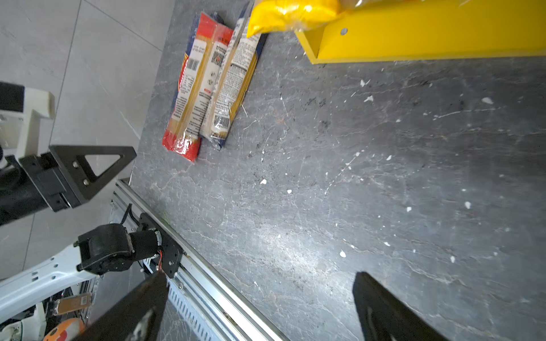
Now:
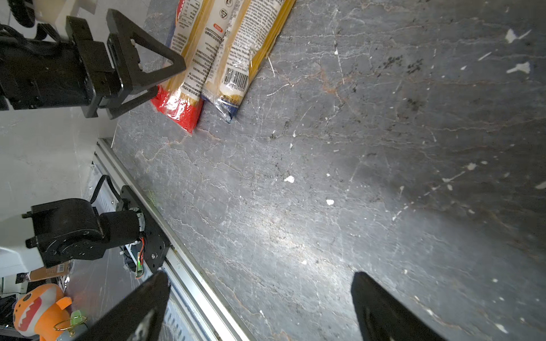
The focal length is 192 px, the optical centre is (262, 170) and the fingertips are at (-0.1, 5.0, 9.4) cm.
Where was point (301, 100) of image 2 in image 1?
[265, 129]
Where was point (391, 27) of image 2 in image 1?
[308, 82]
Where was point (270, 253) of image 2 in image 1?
[256, 236]
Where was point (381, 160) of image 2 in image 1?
[313, 159]
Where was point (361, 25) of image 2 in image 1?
[292, 82]
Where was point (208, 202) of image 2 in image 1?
[210, 210]
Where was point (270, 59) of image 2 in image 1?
[243, 106]
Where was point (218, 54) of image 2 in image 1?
[208, 107]
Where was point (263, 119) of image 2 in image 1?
[242, 145]
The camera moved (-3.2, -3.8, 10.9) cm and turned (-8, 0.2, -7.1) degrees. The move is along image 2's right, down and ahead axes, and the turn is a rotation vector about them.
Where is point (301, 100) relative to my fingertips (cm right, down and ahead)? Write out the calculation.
Same point in image 1: (265, 129)
Lens distortion: small
Corrected for the turn = (265, 129) rotated by (8, -0.2, 7.1) degrees = (271, 101)
Shift in x = 271 - 301 = -30 px
Pixels from centre = 271 - 262 = 9 px
Depth = (focal length × move right - pixels from centre × move ahead) / shift = (192 × (-3.2) - 9 × 10.9) / (-30) = (-614.4 - 98.1) / (-30) = -712.5 / (-30) = 23.8 cm
Right of the camera ≈ 4.8 cm
Down from the camera ≈ -8.1 cm
From the fingertips = (right, down, depth) - fingertips = (4.8, -8.1, 23.8) - (-0.1, 5.0, 9.4) = (4.9, -13.1, 14.4) cm
Is that point where the fingertips would close? no
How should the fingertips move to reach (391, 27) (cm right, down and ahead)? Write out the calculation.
Same point in image 1: (308, 82)
Lens distortion: small
Corrected for the turn = (308, 82) rotated by (8, -0.2, 7.1) degrees = (324, 54)
Shift in x = 324 - 391 = -67 px
Pixels from centre = 324 - 262 = 62 px
Depth = (focal length × move right - pixels from centre × move ahead) / shift = (192 × (-3.2) - 62 × 10.9) / (-67) = (-614.4 - 675.8) / (-67) = -1290.2 / (-67) = 19.3 cm
Right of the camera ≈ 13.0 cm
Down from the camera ≈ -13.5 cm
From the fingertips = (right, down, depth) - fingertips = (13.0, -13.5, 19.3) - (-0.1, 5.0, 9.4) = (13.1, -18.5, 9.9) cm
Is that point where the fingertips would close? no
